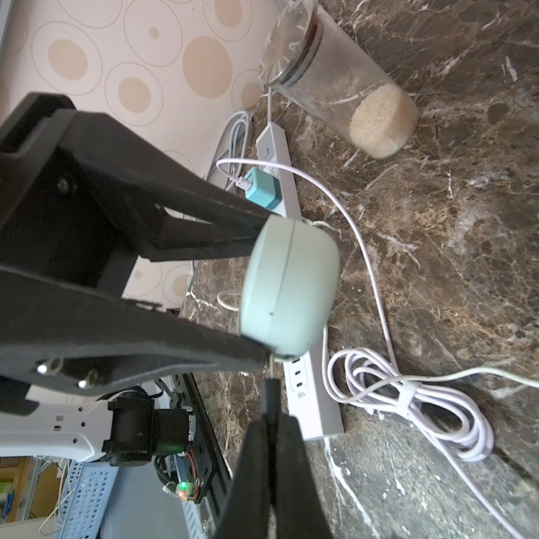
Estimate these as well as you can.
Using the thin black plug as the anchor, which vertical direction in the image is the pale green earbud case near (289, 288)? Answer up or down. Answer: up
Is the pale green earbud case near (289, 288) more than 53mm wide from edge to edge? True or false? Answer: False
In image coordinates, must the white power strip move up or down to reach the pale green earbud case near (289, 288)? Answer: down
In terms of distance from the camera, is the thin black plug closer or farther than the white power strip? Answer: closer
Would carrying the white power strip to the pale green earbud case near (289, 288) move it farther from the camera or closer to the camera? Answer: closer
